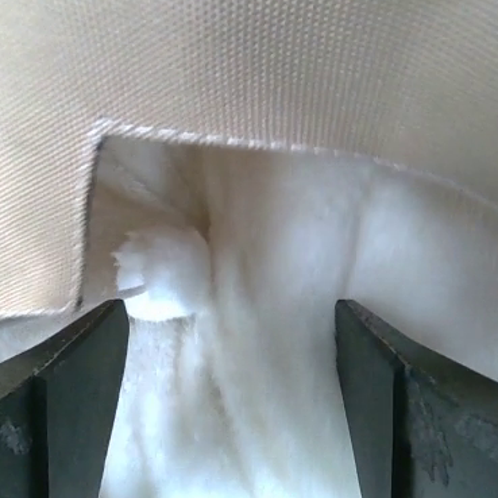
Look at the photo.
the pompom at <162, 271>, width
Answer in centimeters. Roughly is fine. Say it as you would aloud. -> three centimetres
